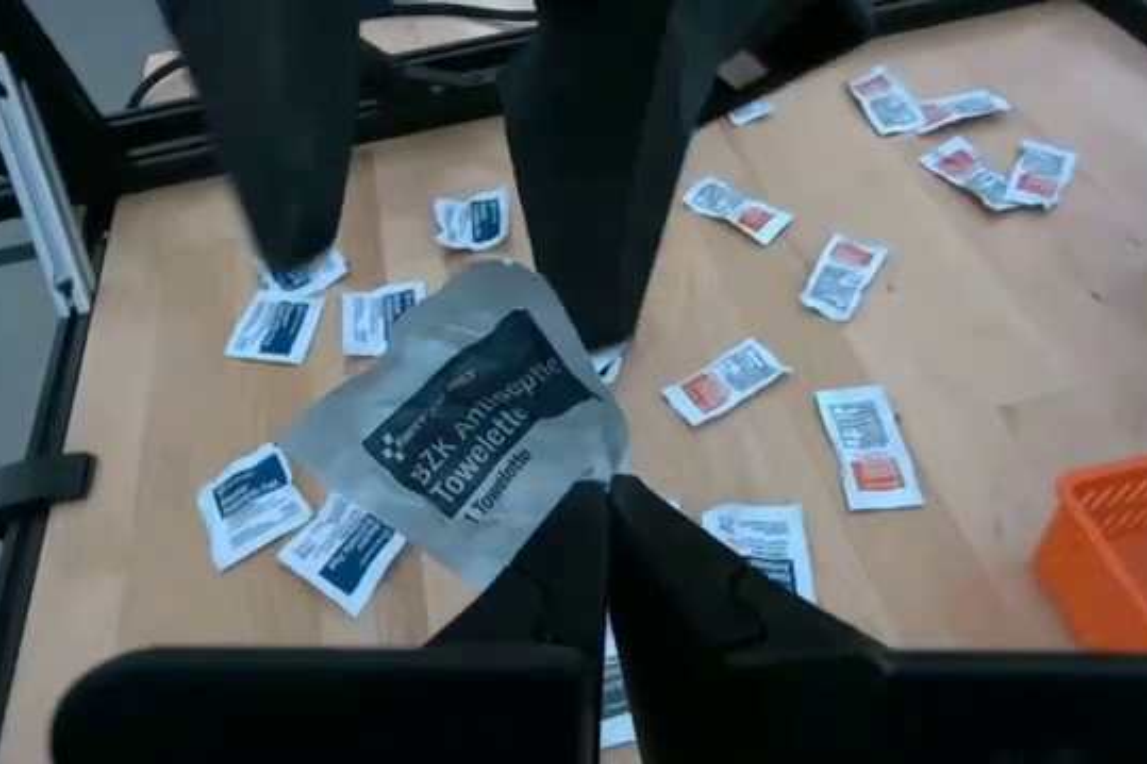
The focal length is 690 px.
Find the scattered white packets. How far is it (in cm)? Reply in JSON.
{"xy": [277, 494], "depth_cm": 33.6}
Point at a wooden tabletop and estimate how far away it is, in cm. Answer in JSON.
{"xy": [956, 556], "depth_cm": 28.9}
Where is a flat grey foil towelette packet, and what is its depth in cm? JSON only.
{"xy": [486, 443], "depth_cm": 10.9}
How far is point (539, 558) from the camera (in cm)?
7.5
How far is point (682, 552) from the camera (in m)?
0.077
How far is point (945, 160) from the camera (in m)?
0.420
